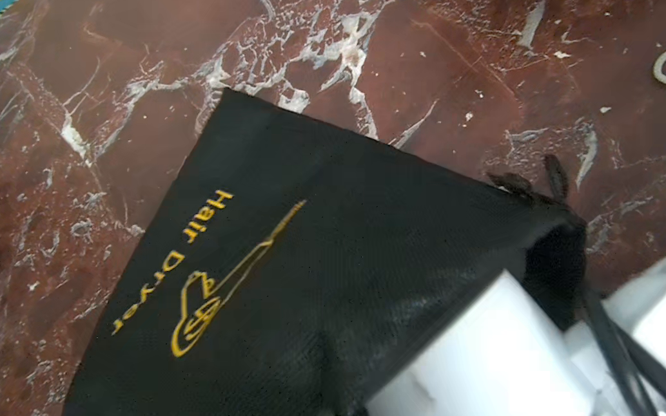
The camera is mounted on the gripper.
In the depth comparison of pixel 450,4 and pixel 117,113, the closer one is pixel 450,4.
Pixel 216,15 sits 327 mm from the camera.
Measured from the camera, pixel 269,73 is 304 mm away.
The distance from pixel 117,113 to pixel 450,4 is 254 mm.
